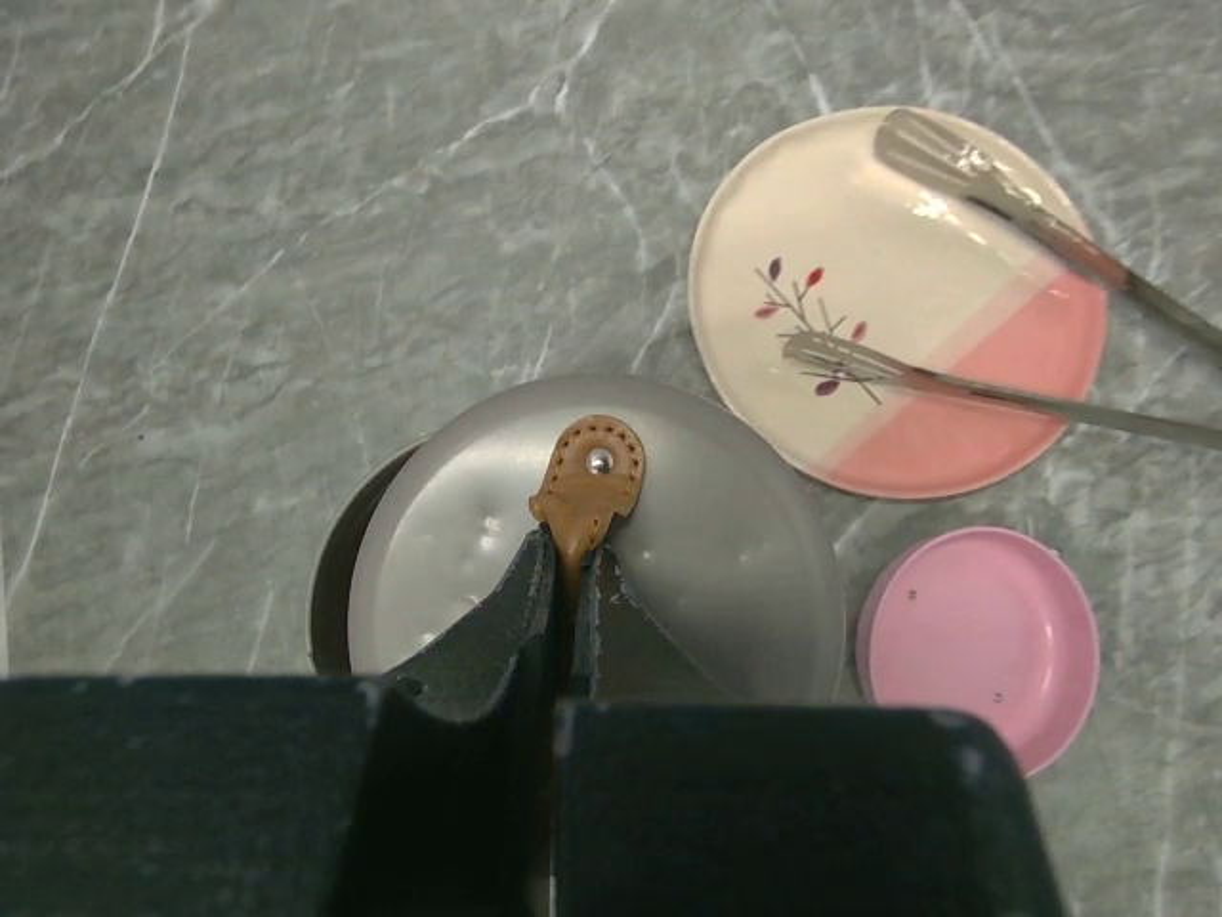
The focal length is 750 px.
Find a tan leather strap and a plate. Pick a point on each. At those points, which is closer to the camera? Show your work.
Tan leather strap: pixel (579, 501), depth: about 14.7 cm
Plate: pixel (812, 230), depth: about 38.9 cm
Compare the depths: 14.7 < 38.9
Closer to the camera: tan leather strap
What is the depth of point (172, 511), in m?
0.374
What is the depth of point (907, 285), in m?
0.382
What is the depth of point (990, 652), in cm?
34.9
